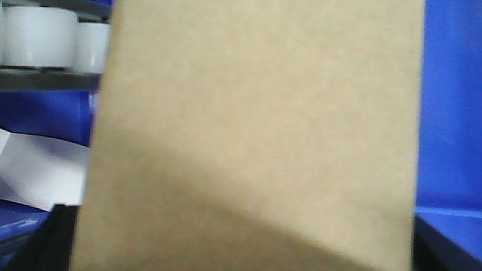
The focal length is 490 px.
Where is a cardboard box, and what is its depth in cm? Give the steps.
Location: (258, 79)
Opposite edges: (98, 110), (418, 127)
Span in pixels = √((418 − 98)² + (127 − 110)²) = 320 px
Actual span ≈ 5.2 cm
Distance = focal length × actual span / span in pixels = 490 × 5.2 / 320 = 8.0 cm
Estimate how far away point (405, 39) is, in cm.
7.9
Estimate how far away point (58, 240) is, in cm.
9.2
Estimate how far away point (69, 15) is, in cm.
22.9
